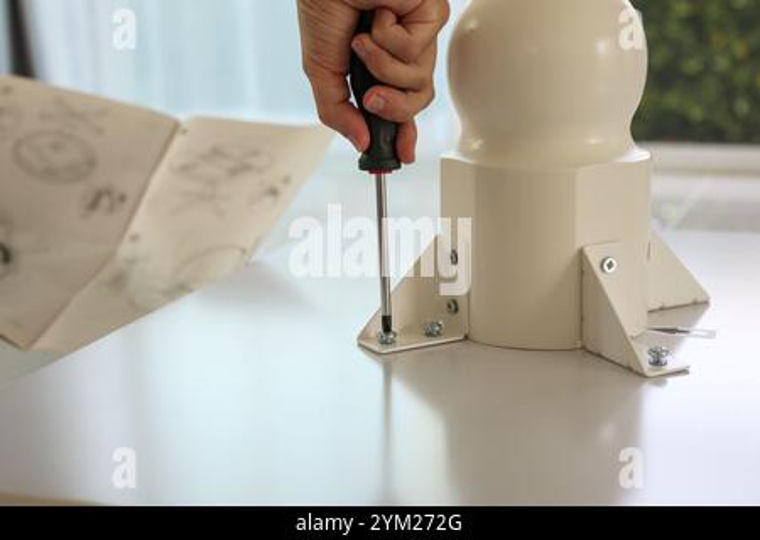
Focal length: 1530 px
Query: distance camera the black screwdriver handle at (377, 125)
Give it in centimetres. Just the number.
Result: 82
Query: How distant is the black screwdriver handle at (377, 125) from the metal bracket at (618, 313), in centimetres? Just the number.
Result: 17
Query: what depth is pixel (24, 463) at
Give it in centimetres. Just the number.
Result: 72
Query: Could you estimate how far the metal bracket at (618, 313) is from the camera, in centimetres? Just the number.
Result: 83
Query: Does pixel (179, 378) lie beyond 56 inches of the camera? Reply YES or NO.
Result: NO
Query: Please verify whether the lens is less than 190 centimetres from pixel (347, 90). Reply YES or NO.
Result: YES
